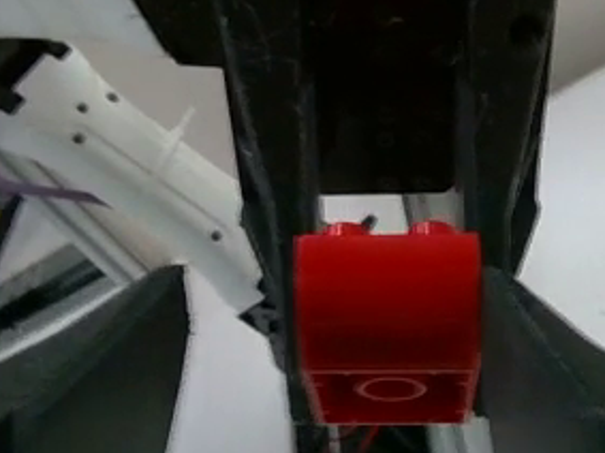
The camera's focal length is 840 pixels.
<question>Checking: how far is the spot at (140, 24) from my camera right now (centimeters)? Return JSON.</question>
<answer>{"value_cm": 35.7}</answer>
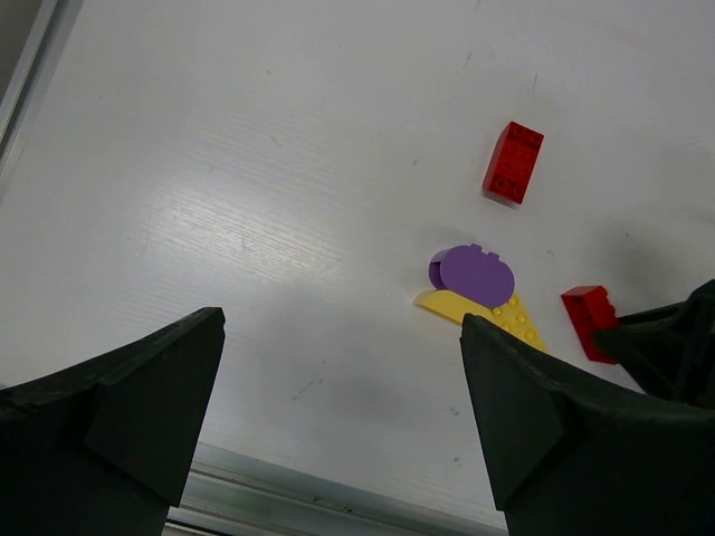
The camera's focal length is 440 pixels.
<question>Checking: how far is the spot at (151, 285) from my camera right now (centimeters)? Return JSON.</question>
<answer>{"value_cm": 34.0}</answer>
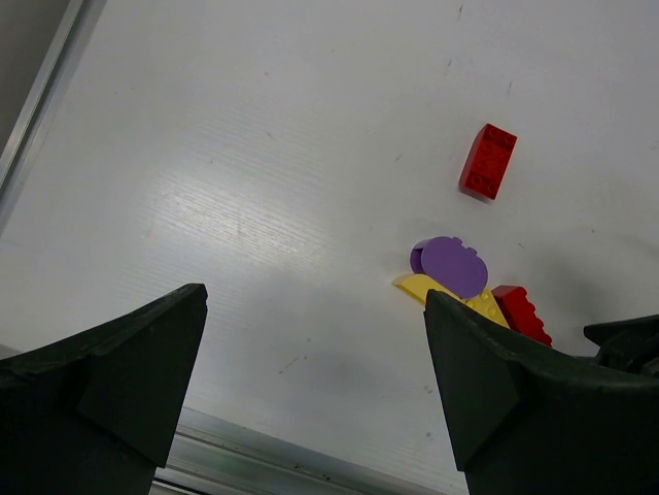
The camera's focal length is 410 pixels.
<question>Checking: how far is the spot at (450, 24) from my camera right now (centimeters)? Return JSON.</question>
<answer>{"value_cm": 38.6}</answer>
